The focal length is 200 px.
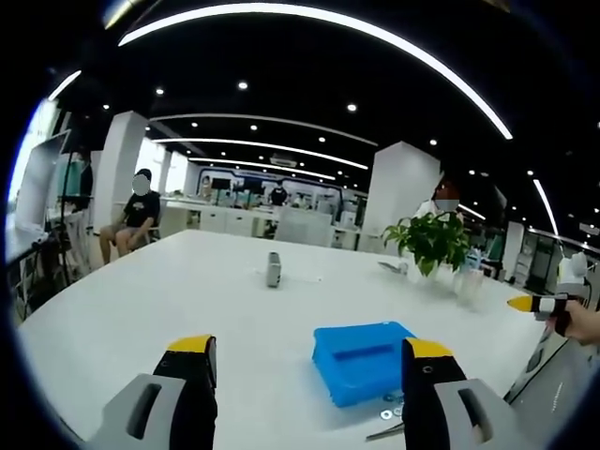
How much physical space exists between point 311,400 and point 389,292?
507mm

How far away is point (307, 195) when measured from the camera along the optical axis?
5.044 m

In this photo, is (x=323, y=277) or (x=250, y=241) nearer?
(x=323, y=277)

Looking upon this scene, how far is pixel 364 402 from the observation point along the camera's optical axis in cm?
19.1

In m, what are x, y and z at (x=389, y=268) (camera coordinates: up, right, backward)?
(-0.128, 0.393, -0.929)

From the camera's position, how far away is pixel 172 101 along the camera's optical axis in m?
2.178

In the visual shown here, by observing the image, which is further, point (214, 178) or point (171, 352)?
point (214, 178)

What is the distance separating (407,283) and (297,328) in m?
0.573

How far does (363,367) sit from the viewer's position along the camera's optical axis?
0.259m

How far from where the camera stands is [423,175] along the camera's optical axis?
2906 mm

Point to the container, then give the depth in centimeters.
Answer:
(361, 360), 27.8 centimeters

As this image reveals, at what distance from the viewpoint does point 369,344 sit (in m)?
0.308

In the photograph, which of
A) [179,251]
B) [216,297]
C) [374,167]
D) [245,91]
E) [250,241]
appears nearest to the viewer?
[216,297]

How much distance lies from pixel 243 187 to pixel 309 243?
397.9 cm

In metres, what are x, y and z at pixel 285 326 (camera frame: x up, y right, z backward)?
(-0.160, -0.048, -0.353)

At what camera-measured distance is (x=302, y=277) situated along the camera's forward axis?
2.111 feet

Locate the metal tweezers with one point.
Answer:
(382, 432)

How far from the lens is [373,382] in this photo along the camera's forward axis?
0.177m

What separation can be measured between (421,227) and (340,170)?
4668 millimetres
